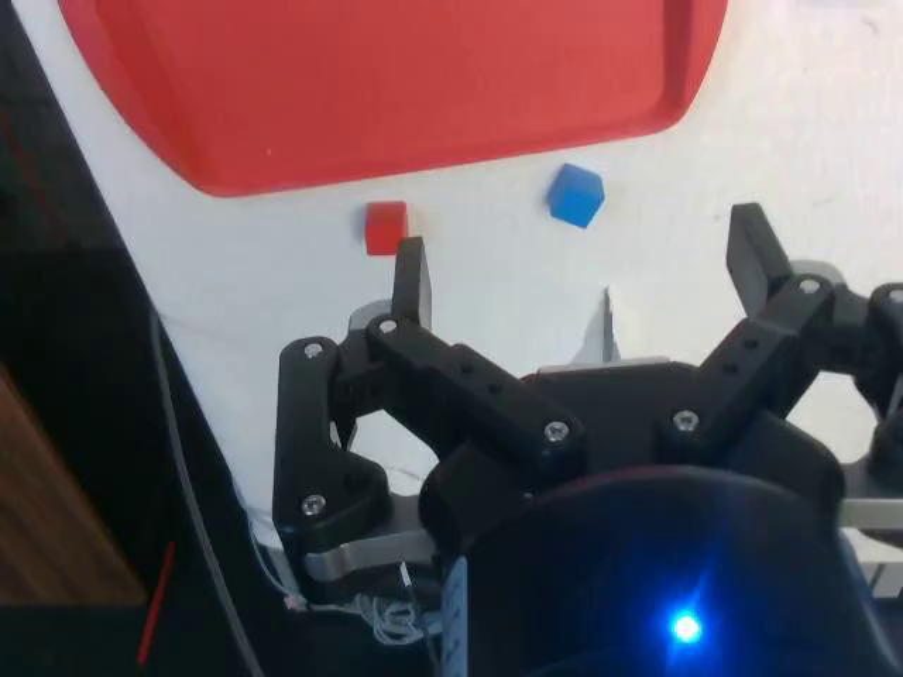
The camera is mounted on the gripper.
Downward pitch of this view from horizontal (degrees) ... 45
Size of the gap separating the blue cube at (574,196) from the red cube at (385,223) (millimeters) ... 105
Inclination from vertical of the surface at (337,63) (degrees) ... 89
